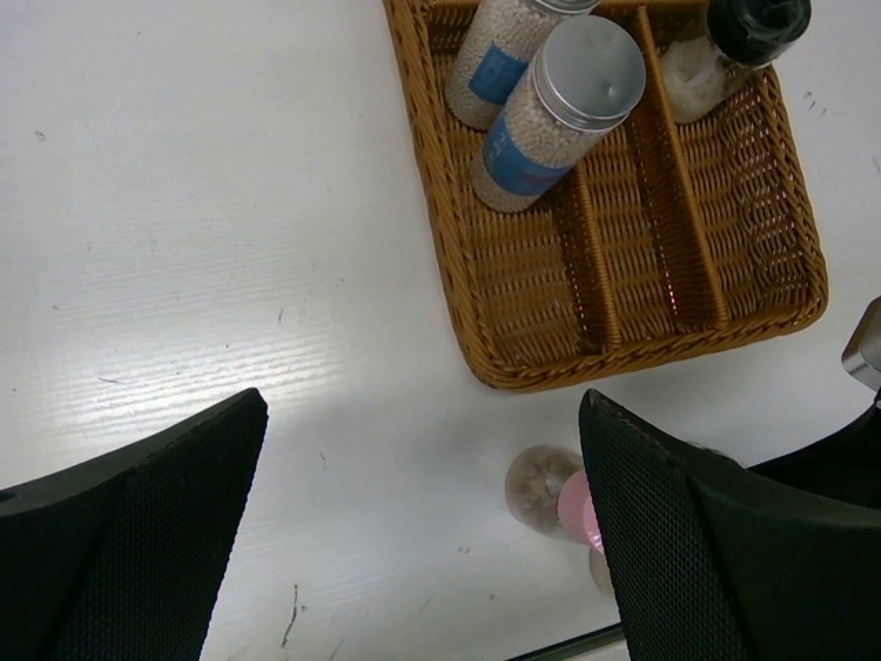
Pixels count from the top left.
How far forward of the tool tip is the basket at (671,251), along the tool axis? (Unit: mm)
241

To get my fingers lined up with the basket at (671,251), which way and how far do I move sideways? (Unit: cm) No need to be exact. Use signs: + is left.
-19

